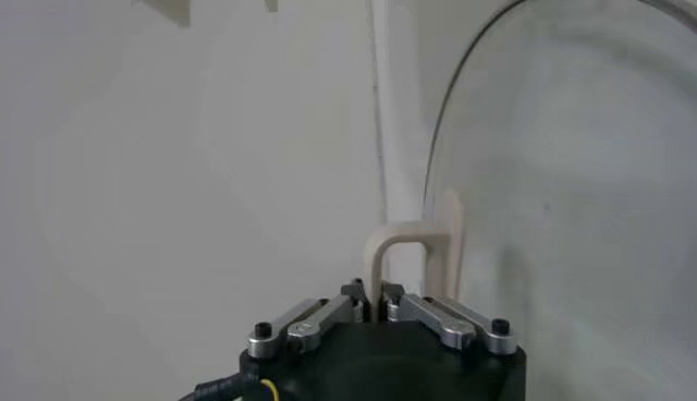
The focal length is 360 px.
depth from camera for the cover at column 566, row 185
Approximately 15.8 centimetres.
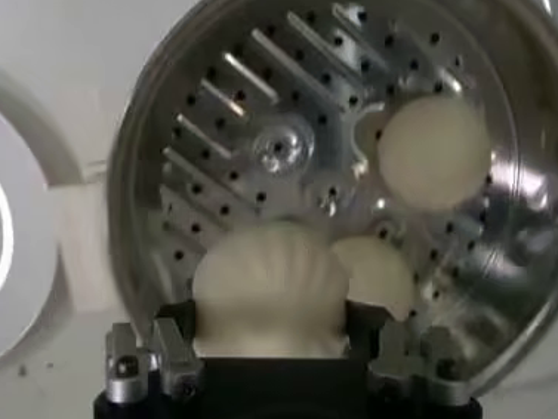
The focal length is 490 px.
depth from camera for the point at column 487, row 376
Approximately 32.1 centimetres.
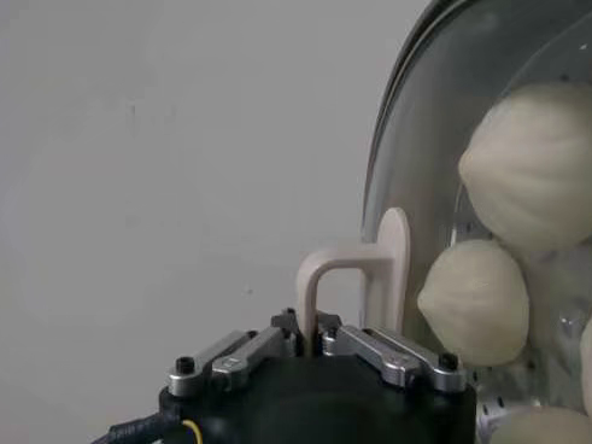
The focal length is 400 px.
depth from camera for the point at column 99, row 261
Approximately 49.3 centimetres.
